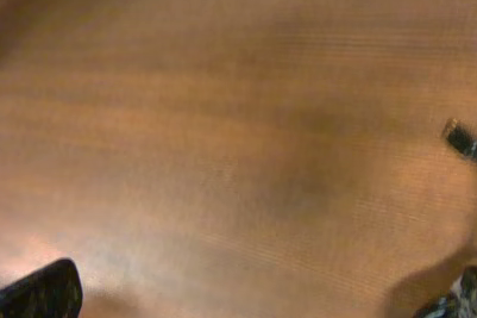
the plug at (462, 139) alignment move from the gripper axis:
right 0.134m, then down 0.042m
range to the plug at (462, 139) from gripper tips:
0.228m
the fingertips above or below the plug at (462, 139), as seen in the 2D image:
below
